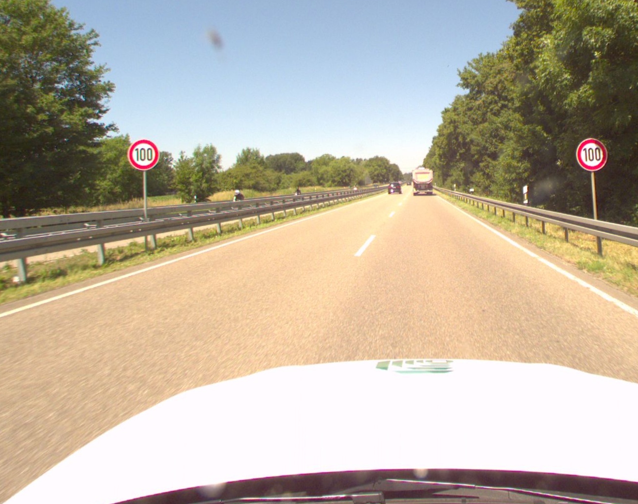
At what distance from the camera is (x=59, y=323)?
6182 mm

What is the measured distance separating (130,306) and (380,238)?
755 centimetres

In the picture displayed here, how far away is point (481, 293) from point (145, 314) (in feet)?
13.8

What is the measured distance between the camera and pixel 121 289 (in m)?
7.94

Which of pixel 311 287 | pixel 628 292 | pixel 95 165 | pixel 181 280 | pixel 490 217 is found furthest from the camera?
pixel 95 165

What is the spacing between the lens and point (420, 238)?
42.1ft

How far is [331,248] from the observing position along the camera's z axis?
11618mm

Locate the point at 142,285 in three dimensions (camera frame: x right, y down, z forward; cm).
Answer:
(-258, 45, 814)

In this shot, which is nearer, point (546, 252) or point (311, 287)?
point (311, 287)

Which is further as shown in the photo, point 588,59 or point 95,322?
point 588,59

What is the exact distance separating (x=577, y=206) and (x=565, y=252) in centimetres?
664

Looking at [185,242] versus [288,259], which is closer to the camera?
[288,259]

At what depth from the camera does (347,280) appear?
25.3 feet

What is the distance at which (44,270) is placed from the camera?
9.85m

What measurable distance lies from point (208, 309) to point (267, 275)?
224cm

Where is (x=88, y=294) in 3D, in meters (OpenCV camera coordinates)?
(-3.13, 0.53, 7.63)

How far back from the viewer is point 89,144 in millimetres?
35333

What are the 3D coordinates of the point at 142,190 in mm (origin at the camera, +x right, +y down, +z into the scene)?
(-28160, -10654, 85241)

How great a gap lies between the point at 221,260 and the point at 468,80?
40993 mm

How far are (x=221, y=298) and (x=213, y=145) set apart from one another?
45297mm

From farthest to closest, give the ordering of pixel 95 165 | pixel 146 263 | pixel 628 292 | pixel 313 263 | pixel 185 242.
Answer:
1. pixel 95 165
2. pixel 185 242
3. pixel 146 263
4. pixel 313 263
5. pixel 628 292

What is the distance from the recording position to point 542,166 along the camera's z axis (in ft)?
60.1

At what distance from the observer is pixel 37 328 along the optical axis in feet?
19.6
